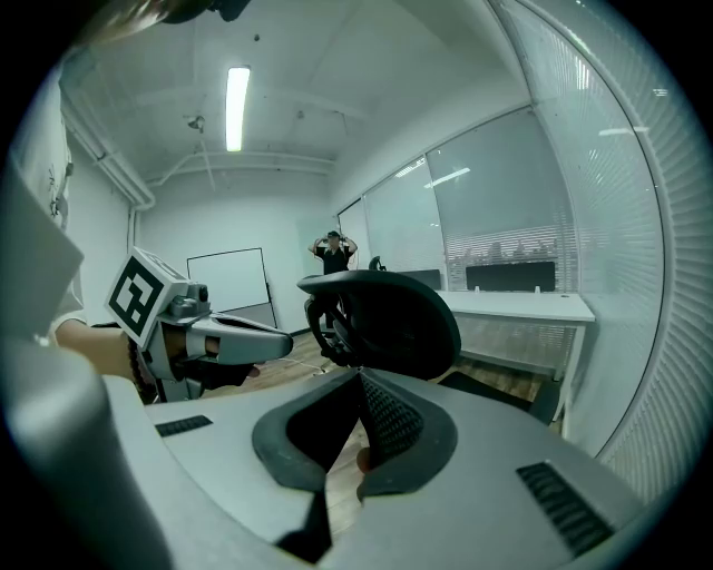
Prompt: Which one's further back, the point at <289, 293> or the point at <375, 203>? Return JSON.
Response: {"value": "point at <289, 293>"}

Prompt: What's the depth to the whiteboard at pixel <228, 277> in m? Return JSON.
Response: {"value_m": 2.25}

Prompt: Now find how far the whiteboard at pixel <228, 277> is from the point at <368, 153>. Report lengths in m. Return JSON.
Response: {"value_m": 2.98}

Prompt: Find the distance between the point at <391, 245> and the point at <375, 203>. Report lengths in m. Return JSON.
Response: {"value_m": 0.73}

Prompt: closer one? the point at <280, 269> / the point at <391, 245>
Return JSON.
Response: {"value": "point at <391, 245>"}

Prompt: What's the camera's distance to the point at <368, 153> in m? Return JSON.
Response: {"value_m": 2.30}

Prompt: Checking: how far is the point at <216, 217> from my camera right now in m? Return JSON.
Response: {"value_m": 2.39}

